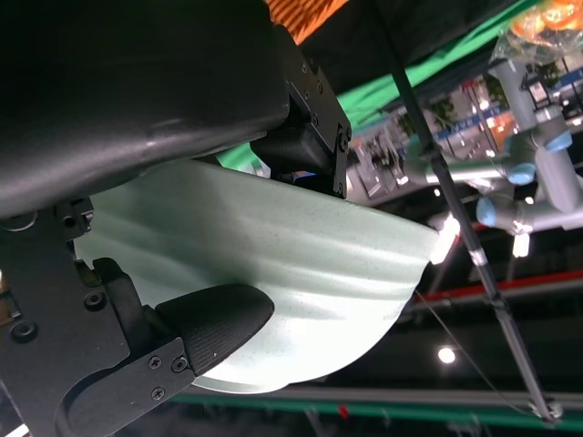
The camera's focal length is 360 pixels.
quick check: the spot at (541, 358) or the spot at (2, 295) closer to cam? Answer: The spot at (2, 295) is nearer.
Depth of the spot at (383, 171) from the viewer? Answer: Approximately 638.3 cm.
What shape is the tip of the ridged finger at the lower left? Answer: Rounded
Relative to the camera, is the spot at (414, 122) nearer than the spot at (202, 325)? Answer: No.
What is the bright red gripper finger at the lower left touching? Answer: The gripper finger at the lower left is black, not bright red, and it is against the pale curved item.
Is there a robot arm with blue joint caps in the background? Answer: Yes, there is.
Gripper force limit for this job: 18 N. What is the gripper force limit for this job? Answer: The gripper force limit is 18 N.
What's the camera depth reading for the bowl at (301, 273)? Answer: 11.2 cm from the camera.
